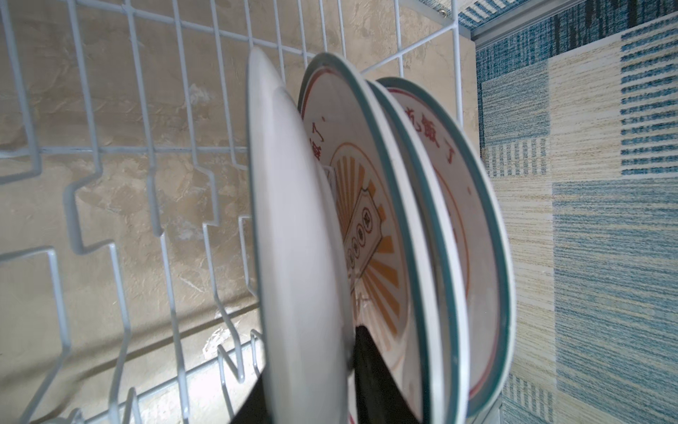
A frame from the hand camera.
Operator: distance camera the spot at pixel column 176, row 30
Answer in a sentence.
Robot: Seen from the camera, the spot at pixel column 176, row 30 lies at a depth of 17.8 cm.
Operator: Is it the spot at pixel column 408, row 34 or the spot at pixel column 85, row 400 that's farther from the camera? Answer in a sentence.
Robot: Of the pair the spot at pixel column 408, row 34 and the spot at pixel column 85, row 400, the one farther out is the spot at pixel column 408, row 34.
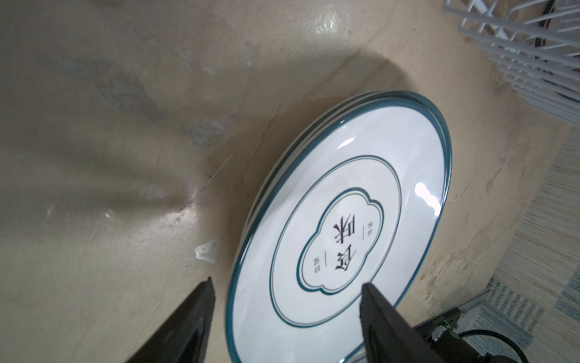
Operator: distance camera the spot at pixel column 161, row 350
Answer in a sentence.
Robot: Seen from the camera, the spot at pixel column 161, row 350 lies at a depth of 5.9 cm.
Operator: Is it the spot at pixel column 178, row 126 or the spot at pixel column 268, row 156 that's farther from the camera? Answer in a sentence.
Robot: Of the pair the spot at pixel column 178, row 126 and the spot at pixel column 268, row 156, the one farther out is the spot at pixel column 268, row 156.
